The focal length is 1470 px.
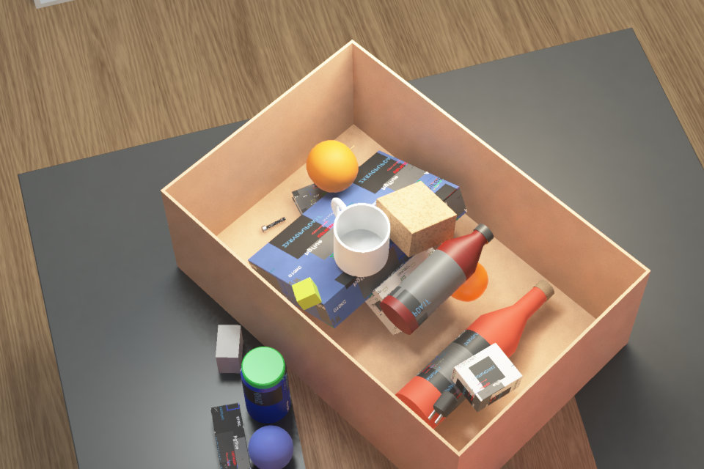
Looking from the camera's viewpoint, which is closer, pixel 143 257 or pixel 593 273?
pixel 593 273

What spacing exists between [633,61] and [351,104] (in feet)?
1.686

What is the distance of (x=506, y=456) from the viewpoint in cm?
215.6

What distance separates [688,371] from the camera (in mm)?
2256

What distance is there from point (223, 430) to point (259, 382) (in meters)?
0.116

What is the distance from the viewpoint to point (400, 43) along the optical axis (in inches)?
135.71

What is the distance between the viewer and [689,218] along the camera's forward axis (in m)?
2.402

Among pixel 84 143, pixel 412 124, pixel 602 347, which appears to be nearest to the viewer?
pixel 602 347

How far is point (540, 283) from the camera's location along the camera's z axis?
2277mm

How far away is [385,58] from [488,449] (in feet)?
5.089

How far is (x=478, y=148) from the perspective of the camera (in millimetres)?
2233

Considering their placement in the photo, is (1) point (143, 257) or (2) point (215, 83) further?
(2) point (215, 83)

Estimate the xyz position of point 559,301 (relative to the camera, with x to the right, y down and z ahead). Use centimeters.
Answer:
(32.6, 10.5, 231.8)

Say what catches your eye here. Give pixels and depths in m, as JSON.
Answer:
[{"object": "bottle", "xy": [466, 346], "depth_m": 2.193}]

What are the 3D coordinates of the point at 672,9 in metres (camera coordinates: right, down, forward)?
(0.760, -0.532, 3.492)

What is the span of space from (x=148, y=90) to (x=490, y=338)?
144.4 cm

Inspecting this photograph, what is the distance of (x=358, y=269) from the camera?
85.98 inches

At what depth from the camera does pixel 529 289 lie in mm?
2330
